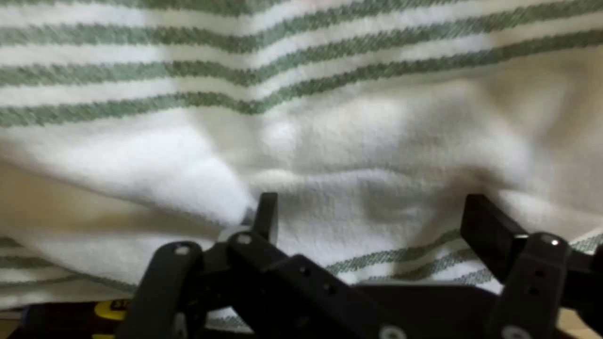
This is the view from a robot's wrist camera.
[request] the depth at the spot at (471, 227)? Reply in plain English.
[reply] The distance from the camera to the spot at (471, 227) is 0.152 meters.
[request] How far is the spot at (258, 183) from where the picture was taken? Reply in plain English.
[reply] From the lens, the spot at (258, 183) is about 0.149 meters away.
[request] Is it more than 0.2 meters from the camera to the spot at (41, 61)? True or false?
[reply] false
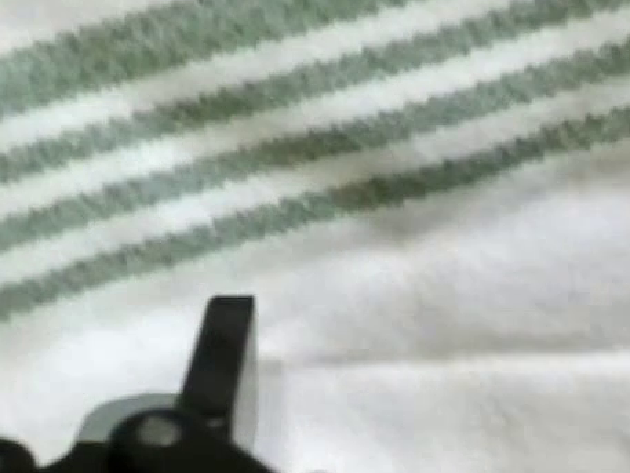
[request] the depth at the spot at (32, 181)? Reply in plain English.
[reply] The distance from the camera to the spot at (32, 181) is 0.196 meters.
[request] How far is the spot at (586, 102) from where the picture was taken? Reply in plain English.
[reply] From the lens, the spot at (586, 102) is about 0.186 meters away.
[request] Is it more than 0.08 meters from the camera to the spot at (576, 64)? True or false?
[reply] true
